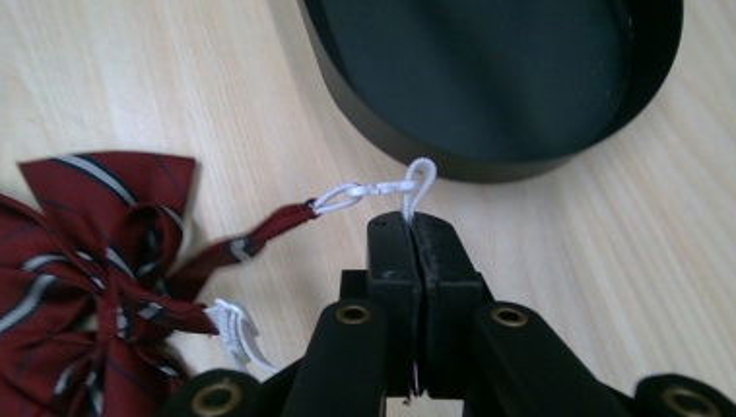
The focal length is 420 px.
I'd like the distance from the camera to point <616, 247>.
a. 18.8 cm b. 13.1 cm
a. 18.8 cm
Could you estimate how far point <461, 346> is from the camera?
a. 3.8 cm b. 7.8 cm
b. 7.8 cm
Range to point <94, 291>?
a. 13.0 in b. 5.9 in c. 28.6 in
b. 5.9 in
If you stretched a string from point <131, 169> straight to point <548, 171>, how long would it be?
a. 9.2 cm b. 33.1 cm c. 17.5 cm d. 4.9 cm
c. 17.5 cm
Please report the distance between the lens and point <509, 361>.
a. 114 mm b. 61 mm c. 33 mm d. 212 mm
b. 61 mm
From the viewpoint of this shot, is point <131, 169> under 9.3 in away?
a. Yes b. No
a. Yes
